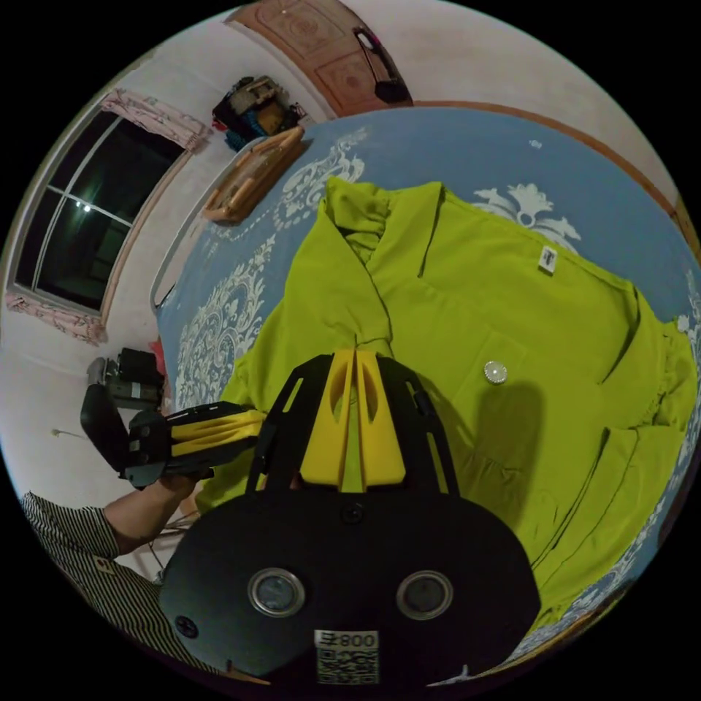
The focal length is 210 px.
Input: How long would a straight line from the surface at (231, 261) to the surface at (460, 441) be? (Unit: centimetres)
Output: 63.3 centimetres
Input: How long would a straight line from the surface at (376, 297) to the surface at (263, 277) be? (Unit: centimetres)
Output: 27.3 centimetres
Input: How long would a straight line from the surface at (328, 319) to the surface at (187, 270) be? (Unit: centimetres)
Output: 92.4 centimetres
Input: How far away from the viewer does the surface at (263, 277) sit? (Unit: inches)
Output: 14.7 inches
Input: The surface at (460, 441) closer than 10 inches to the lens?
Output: yes
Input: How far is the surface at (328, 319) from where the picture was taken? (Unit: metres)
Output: 0.232 metres
